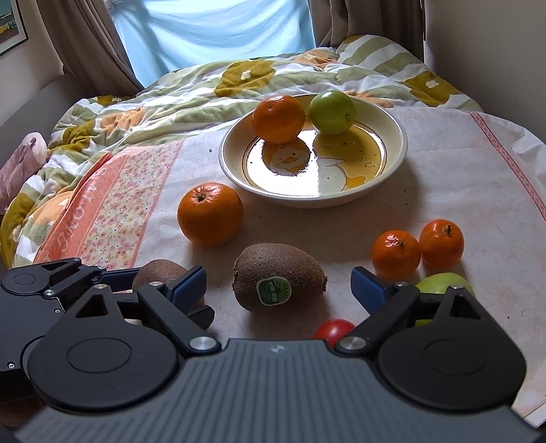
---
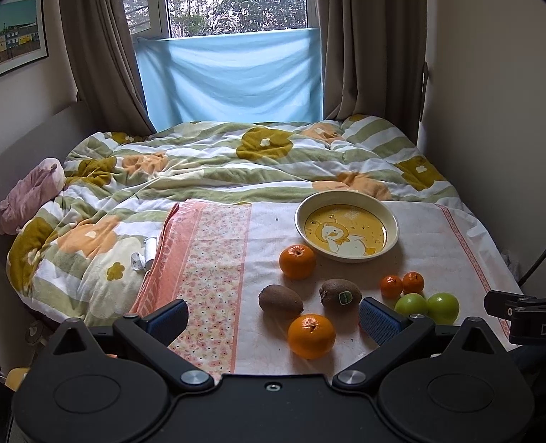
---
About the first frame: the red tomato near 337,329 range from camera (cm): 13.9
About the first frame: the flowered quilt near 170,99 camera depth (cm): 94.8
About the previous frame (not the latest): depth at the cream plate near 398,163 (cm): 20.4
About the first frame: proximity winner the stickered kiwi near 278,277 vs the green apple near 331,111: stickered kiwi
